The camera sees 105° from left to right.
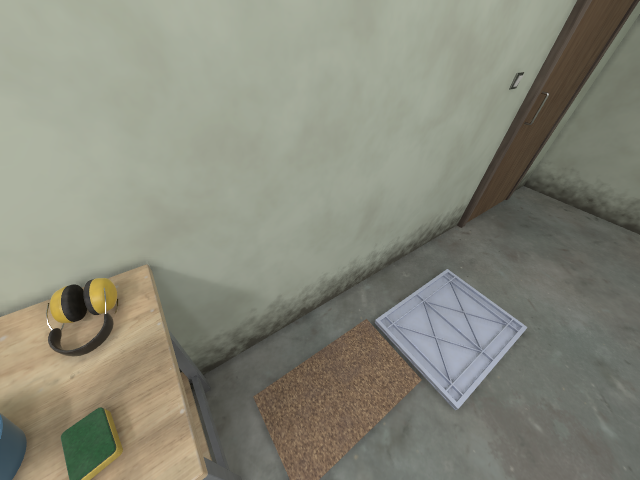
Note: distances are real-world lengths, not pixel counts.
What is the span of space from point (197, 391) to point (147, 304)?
0.652 meters

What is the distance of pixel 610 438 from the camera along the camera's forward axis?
4.040ft

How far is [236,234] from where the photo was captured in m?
0.939

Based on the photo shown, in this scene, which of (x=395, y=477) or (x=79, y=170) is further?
(x=395, y=477)

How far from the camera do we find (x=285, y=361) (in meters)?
1.436

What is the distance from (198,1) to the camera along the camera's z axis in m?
0.525

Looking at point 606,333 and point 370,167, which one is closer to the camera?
point 370,167

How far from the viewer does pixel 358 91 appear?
887 mm

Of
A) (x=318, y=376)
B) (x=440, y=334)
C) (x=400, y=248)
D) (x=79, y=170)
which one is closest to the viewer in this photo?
(x=79, y=170)

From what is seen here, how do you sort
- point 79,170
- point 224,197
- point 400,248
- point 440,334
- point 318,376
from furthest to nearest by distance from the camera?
point 400,248 → point 440,334 → point 318,376 → point 224,197 → point 79,170

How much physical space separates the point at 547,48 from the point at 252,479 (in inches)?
109.14

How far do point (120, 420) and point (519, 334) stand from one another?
2004 millimetres

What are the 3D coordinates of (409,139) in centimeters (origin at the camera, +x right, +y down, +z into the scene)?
(44.0, -49.4, 122.0)

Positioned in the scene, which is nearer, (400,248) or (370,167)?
(370,167)

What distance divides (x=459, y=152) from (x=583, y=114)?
207.0 centimetres

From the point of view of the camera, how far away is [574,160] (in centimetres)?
265.8

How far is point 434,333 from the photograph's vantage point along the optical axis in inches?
61.82

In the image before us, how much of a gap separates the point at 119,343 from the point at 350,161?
0.974 m

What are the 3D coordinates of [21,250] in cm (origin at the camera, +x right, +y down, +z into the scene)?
(-71.4, 2.5, 59.4)

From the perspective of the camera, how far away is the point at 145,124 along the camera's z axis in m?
0.592

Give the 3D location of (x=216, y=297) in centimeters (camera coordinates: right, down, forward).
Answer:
(-44.7, 24.9, 107.3)

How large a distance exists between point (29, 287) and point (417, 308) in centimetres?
181.9

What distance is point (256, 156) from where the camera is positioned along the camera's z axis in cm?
80.4
